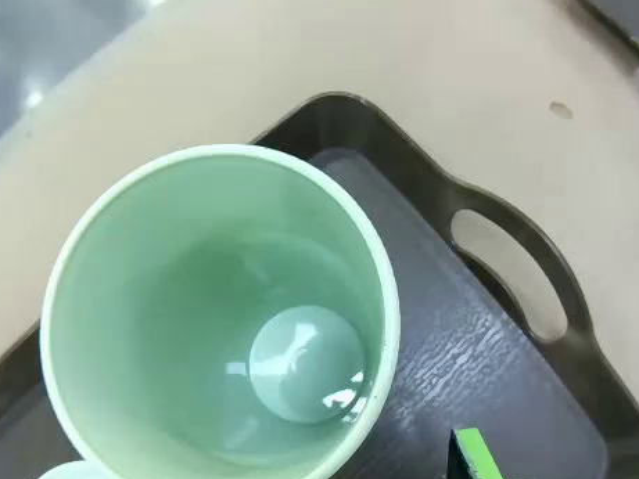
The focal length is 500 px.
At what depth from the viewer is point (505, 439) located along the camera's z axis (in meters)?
0.246

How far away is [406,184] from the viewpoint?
29.3 cm

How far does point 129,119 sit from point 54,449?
212 millimetres

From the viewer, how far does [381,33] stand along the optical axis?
332 millimetres

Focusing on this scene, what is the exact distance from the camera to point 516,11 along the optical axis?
1.124ft

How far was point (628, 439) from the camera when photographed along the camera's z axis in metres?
0.239

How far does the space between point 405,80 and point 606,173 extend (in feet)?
0.493

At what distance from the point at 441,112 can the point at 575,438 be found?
21.4 cm

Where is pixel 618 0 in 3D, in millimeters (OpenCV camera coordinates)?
(258, -205, 341)

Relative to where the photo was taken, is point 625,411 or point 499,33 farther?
point 499,33

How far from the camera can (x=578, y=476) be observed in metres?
0.237

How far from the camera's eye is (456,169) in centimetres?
29.9

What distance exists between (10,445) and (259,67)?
287mm

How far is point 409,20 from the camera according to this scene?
337 mm

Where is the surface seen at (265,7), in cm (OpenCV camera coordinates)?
(-3.6, -16.9, 33.8)
